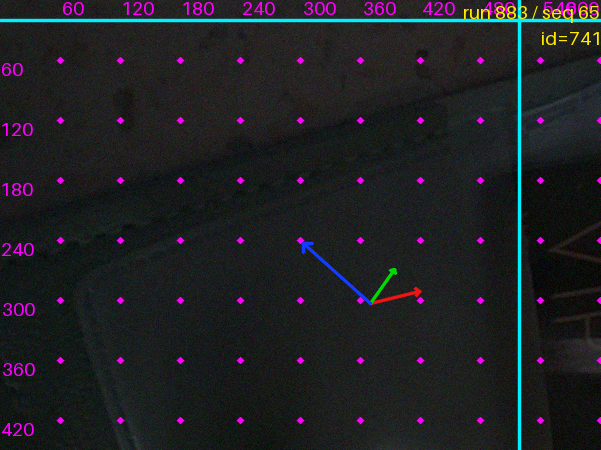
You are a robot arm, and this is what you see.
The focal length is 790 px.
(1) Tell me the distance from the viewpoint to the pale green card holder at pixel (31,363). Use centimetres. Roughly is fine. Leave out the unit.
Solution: 8
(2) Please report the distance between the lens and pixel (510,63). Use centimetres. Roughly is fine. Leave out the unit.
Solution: 10
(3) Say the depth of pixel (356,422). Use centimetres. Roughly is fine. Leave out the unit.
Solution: 10
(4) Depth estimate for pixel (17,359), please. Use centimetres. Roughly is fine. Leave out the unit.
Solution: 8
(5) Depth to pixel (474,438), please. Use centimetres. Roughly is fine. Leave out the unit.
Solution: 10
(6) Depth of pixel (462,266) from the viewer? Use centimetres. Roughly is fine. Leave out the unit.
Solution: 10
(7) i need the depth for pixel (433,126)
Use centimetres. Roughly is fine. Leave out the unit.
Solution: 9
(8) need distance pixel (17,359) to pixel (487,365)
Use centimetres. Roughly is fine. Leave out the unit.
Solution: 6
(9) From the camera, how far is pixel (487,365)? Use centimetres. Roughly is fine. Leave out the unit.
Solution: 10
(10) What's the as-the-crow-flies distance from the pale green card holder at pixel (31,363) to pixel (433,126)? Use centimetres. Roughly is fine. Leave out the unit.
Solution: 5
